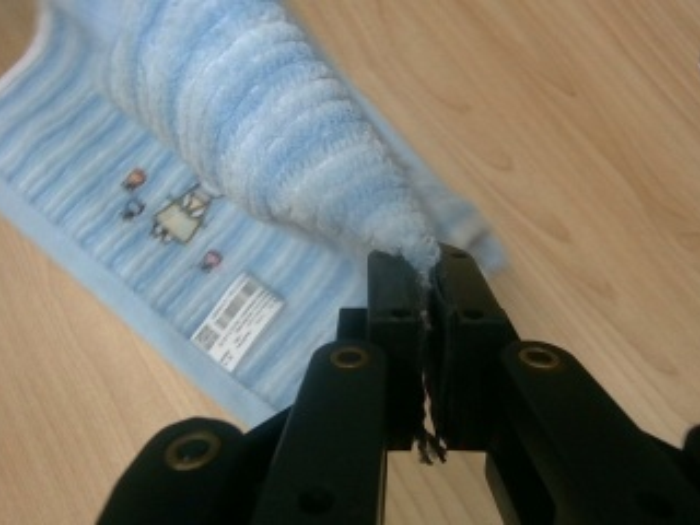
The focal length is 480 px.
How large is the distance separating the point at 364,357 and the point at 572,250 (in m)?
0.21

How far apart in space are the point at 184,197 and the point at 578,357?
218 mm

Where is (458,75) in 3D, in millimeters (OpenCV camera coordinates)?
(64, -110, 277)

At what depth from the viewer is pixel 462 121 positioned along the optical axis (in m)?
0.27

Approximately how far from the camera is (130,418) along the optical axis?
0.22 meters

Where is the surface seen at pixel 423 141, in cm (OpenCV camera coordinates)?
(4.1, -6.8, 26.4)

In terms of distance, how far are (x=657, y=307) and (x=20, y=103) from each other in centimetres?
35.8

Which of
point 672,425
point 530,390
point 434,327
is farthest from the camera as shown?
point 672,425

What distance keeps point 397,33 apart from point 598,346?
211 mm

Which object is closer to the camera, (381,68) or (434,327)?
(434,327)

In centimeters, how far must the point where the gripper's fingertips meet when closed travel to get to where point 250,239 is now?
15.0

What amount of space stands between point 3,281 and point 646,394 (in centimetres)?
32.2

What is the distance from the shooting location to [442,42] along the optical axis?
283 millimetres

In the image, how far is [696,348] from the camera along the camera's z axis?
0.24 meters

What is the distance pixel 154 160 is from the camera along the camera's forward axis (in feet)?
0.84

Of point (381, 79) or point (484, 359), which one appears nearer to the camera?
point (484, 359)

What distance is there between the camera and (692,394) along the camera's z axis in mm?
230

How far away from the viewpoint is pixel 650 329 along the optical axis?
0.24m

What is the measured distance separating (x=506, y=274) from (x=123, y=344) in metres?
0.19

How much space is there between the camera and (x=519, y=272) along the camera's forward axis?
9.64 inches

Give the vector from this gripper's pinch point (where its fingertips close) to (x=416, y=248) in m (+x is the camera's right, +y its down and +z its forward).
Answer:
(0.002, -0.010, 0.000)

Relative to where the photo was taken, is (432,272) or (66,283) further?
(66,283)

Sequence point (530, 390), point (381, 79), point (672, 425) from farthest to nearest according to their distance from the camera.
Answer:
point (381, 79) → point (672, 425) → point (530, 390)

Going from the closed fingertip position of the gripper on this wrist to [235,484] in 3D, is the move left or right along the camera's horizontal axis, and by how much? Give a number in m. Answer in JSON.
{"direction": "left", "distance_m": 0.027}

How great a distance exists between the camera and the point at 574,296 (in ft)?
0.79

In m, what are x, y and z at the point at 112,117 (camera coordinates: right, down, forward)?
(-0.129, -0.079, 0.263)

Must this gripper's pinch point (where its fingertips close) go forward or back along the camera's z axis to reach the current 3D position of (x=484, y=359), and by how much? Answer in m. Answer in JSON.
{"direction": "back", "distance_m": 0.034}
